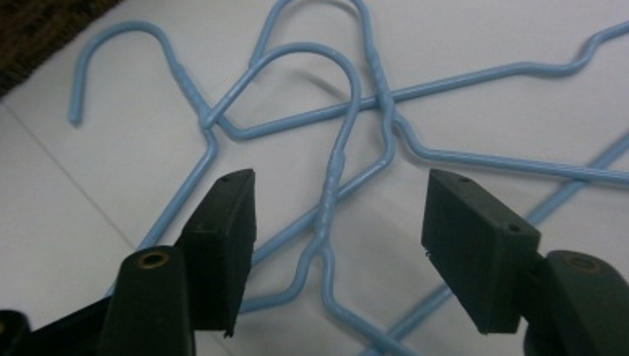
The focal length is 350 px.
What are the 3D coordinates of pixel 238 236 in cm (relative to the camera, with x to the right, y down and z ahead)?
(-1.7, 1.3, 7.8)

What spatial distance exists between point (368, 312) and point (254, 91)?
4.22 inches

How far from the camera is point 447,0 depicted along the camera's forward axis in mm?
173

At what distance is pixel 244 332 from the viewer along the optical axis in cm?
12.9

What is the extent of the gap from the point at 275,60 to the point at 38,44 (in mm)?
119

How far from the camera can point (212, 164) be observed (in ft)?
0.504

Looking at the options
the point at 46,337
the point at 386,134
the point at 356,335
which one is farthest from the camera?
the point at 386,134

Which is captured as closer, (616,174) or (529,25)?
(616,174)

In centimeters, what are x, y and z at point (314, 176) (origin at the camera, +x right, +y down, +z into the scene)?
(0.0, -0.1, 14.8)

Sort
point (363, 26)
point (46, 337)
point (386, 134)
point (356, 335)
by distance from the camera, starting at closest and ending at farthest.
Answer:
point (46, 337) < point (356, 335) < point (386, 134) < point (363, 26)

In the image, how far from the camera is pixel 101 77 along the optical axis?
0.573 feet

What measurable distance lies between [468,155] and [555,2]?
3.66 inches

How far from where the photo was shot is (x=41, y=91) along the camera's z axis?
6.86 inches

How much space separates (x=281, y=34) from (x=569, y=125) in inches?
5.27

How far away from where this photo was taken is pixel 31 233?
0.149m

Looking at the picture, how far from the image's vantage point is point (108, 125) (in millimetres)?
164

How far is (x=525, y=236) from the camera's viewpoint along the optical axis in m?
0.068

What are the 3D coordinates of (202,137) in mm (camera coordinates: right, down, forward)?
(-51, -18, 159)

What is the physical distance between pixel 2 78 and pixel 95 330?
0.173 meters

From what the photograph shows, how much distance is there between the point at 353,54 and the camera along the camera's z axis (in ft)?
0.548

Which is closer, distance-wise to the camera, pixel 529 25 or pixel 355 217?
pixel 355 217

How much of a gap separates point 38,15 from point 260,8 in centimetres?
10.6

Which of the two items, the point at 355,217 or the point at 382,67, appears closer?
the point at 355,217
